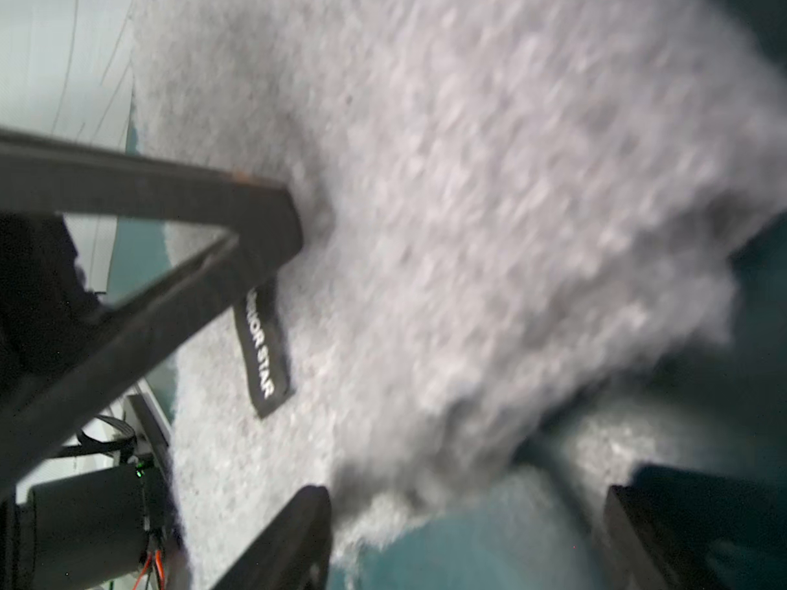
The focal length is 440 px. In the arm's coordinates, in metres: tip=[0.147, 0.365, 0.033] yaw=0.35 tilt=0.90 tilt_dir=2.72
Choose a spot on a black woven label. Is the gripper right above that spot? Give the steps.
Black woven label: pixel (263, 351)
Where the gripper would land: (519, 498)
Error right in the image ≈ -0.065 m
Error up in the image ≈ 0.032 m
Image right, in the arm's axes = (cos(yaw), sin(yaw)) = (cos(0.35), sin(0.35)) = (0.939, 0.343)
Image up, in the arm's axes = (-sin(yaw), cos(yaw)) = (-0.343, 0.939)
Move = error right × image right + error up × image up = -0.065 × (0.939, 0.343) + 0.032 × (-0.343, 0.939) = (-0.072, 0.008) m
Target = tip + move = (0.147, 0.365) + (-0.072, 0.008) = (0.075, 0.373) m
Length of the move = √((-0.072)² + 0.008²) = 0.072 m
Lined up (within 0.02 m)? 0.072 ≥ 0.02, so no
